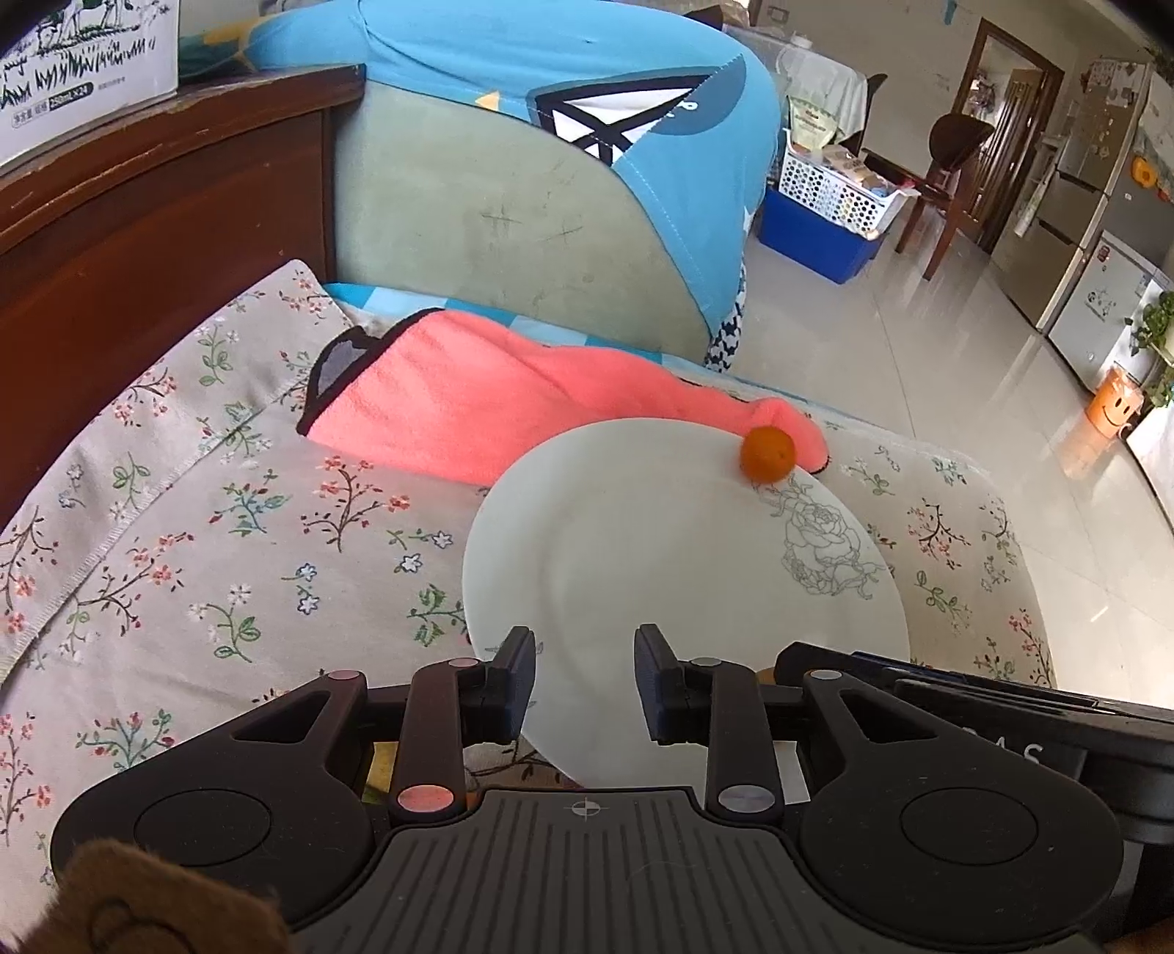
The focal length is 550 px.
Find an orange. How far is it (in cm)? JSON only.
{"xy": [768, 448], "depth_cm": 25.5}
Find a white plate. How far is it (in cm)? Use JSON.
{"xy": [621, 525], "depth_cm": 25.1}
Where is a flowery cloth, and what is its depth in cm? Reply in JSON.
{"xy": [193, 561], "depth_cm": 20.0}
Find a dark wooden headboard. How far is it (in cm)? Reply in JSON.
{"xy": [230, 203], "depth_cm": 24.6}
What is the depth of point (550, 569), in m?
0.225
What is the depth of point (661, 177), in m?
0.297
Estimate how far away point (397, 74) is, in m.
0.279
